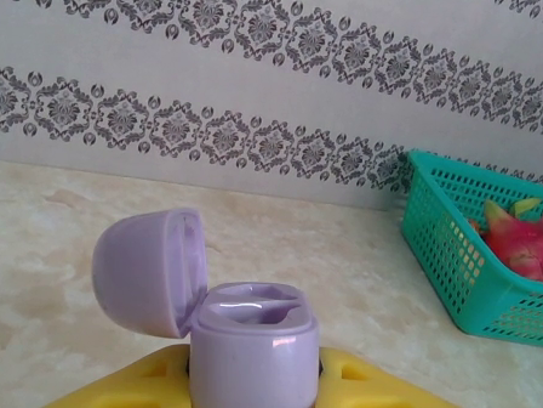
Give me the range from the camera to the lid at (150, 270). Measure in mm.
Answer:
I'd say 81 millimeters.
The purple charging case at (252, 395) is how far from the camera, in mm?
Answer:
Its depth is about 71 millimeters.
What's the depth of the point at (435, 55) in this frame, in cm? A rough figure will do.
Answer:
Around 58 centimeters.
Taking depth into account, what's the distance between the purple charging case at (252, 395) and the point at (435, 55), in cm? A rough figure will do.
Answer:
~59 centimeters
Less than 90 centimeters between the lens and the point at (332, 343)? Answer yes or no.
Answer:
yes
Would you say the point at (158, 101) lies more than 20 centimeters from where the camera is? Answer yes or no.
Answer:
yes
